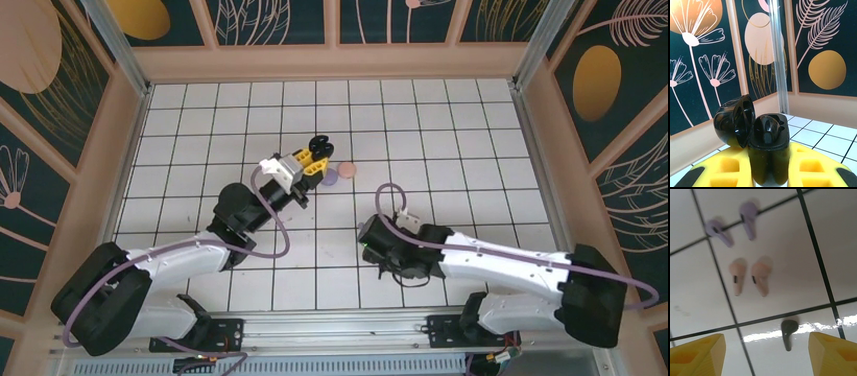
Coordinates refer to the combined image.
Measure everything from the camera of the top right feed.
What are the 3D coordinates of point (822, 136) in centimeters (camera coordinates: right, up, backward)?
(22.5, -16.6, -57.9)

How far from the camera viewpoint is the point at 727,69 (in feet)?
2.11

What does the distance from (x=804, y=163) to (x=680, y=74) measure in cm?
54.3

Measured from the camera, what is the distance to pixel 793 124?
715 mm

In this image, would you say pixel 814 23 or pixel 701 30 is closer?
pixel 701 30

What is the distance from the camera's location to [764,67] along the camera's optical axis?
79.8 cm

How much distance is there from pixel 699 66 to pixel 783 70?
44.8 cm

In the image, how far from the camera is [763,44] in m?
0.78

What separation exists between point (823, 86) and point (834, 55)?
150mm

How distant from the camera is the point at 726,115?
0.07 metres

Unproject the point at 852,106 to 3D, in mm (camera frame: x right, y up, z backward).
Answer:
(392, -57, -657)

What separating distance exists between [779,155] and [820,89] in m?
0.73

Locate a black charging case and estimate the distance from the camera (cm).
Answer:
(768, 148), 6.6 cm

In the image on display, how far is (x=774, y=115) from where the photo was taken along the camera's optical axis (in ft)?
0.33

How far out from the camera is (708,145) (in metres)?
0.60

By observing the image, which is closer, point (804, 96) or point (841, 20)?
point (841, 20)

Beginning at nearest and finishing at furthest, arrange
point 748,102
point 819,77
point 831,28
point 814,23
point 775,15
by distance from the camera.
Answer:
point 748,102, point 831,28, point 814,23, point 819,77, point 775,15

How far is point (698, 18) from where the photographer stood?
0.54 metres
